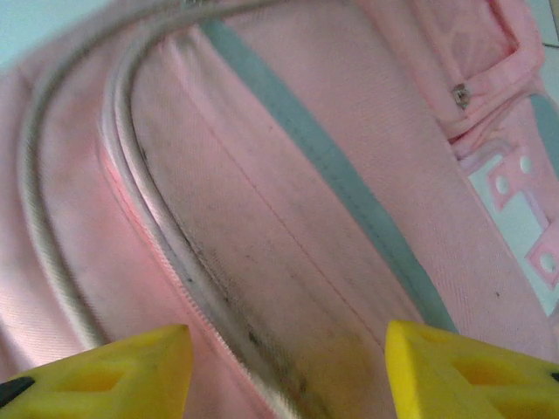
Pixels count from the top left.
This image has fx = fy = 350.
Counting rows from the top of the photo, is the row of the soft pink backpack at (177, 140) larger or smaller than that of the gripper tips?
smaller

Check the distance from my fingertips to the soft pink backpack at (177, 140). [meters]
0.073 metres

